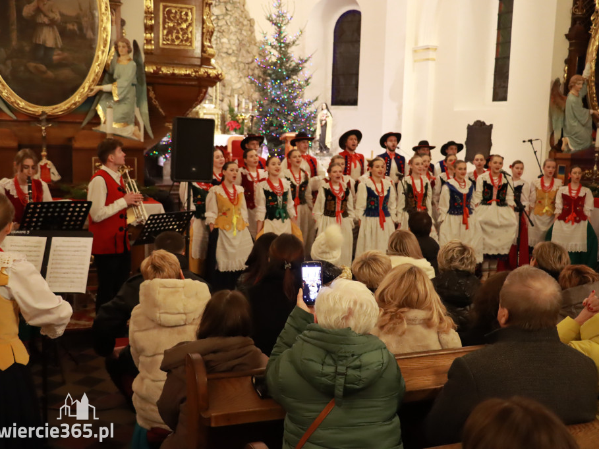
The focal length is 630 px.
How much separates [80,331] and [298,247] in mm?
3302

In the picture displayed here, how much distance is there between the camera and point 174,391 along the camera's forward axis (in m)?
2.92

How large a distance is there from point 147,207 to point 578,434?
6.13 meters

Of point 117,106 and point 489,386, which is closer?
point 489,386

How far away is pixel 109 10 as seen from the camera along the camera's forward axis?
8.81m

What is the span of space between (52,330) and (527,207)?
813 cm

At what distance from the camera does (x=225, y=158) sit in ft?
34.6

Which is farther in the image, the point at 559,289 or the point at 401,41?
the point at 401,41

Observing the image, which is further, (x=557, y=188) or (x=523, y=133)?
(x=523, y=133)

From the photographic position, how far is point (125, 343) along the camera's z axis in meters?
5.11

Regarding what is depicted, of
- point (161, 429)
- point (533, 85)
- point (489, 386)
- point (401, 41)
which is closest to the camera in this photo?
point (489, 386)

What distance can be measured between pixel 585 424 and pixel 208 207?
5504 millimetres

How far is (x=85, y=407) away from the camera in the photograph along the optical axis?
480 cm

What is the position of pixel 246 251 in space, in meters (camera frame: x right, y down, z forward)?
(-0.64, 0.33, 7.49)

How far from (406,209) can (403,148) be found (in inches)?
314

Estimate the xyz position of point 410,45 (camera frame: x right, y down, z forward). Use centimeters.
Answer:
(296, -477, 1662)

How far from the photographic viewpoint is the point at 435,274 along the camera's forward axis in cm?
523

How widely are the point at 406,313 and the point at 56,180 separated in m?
6.99

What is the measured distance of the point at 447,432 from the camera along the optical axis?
2.38m

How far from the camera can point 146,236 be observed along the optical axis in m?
5.93

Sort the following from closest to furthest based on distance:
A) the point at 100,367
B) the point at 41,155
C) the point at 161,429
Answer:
the point at 161,429 → the point at 100,367 → the point at 41,155

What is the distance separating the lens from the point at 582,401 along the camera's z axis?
2.42 meters

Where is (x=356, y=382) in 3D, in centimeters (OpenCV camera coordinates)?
(21, 58, 230)
